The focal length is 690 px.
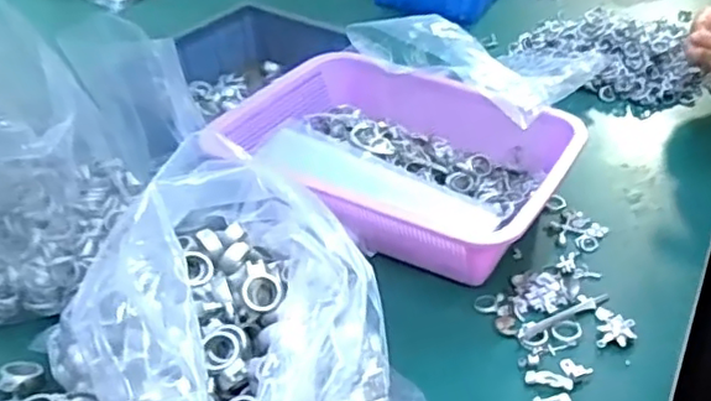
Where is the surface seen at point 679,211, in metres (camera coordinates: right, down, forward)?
(0.329, 0.009, 0.652)

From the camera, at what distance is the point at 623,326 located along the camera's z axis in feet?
1.70

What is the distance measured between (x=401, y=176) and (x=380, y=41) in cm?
17.6

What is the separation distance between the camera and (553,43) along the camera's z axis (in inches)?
35.62

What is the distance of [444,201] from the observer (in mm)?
613

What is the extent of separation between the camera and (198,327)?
18.17 inches

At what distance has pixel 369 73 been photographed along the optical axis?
2.501 feet

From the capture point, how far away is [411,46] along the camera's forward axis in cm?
74.3

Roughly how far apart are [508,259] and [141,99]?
35.2cm

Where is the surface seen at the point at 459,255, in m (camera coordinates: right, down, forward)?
(0.087, 0.045, 0.552)

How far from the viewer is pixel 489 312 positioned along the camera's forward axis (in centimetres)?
55.7

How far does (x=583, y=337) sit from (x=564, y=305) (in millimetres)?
37

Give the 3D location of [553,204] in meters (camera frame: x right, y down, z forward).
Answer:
(0.201, 0.004, 0.671)

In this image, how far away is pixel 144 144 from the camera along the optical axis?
67.3cm

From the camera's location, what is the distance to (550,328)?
1.759ft

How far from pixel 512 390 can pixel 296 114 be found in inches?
14.03

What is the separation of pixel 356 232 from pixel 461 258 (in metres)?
0.10

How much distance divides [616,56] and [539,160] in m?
0.28
